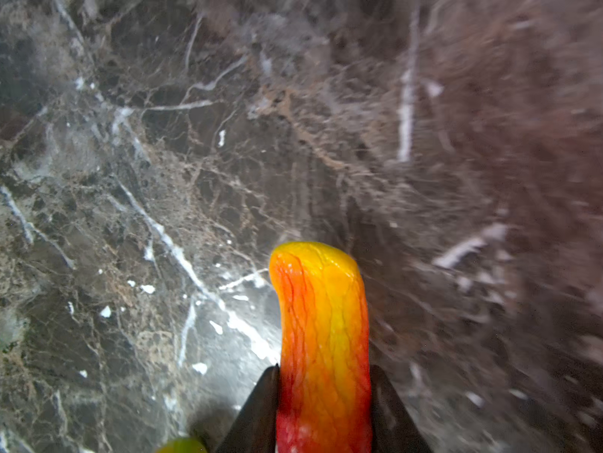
(1) What's the camera's distance to the spot at (x=178, y=237), in m? Round it.
Solution: 0.15
(2) camera to the marble tabletop located at (x=549, y=157) distance pls
(in m) Round it.
Solution: 0.12
(3) is the spot at (x=371, y=145) further away than 0.066 m from cam
(Y/N)
Solution: Y
(4) which is deeper the spot at (x=556, y=335) or the gripped orange-red fruit located at (x=322, y=333)
Solution: spot at (x=556, y=335)
(5) Which has the lower depth value, the spot at (x=512, y=29) or the spot at (x=49, y=379)?
Solution: spot at (x=512, y=29)
